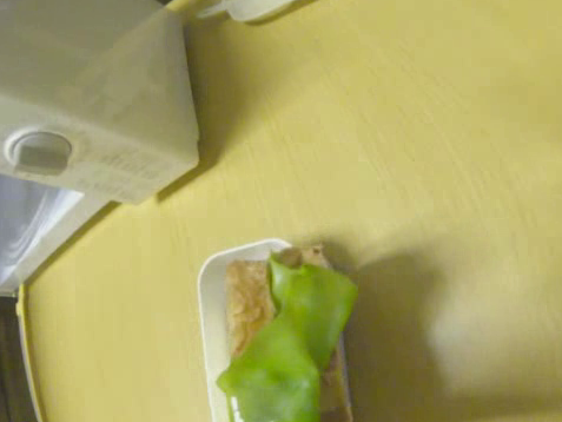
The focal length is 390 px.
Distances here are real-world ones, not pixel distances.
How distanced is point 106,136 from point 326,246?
0.556ft

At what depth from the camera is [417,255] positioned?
202mm

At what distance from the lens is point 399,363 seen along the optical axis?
0.186 m

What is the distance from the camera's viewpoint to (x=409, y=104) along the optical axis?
0.769ft

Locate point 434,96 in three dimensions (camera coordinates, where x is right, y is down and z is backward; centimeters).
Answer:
(9.7, -9.1, -22.6)

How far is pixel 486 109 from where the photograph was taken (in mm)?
205

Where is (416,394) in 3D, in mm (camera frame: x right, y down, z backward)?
(75, 111, -175)

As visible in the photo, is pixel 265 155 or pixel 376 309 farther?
pixel 265 155

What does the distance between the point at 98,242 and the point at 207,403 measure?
9.30 inches

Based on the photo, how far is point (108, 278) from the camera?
352mm

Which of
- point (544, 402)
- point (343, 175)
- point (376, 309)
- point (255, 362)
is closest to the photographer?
point (255, 362)

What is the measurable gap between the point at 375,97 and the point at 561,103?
0.127 metres

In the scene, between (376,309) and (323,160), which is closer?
(376,309)

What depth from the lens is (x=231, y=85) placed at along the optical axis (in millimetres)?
333

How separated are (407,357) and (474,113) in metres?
0.173

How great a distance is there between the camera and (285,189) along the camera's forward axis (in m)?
0.265

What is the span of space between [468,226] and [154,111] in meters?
0.232

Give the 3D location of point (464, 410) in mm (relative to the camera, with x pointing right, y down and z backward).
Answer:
(99, 115, -157)

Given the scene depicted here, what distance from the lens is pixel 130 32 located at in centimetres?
29.1

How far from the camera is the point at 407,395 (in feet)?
0.582

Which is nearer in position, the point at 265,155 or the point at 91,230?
the point at 265,155

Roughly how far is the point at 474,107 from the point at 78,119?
244mm

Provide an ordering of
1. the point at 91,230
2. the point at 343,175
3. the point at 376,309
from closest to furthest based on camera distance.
1. the point at 376,309
2. the point at 343,175
3. the point at 91,230
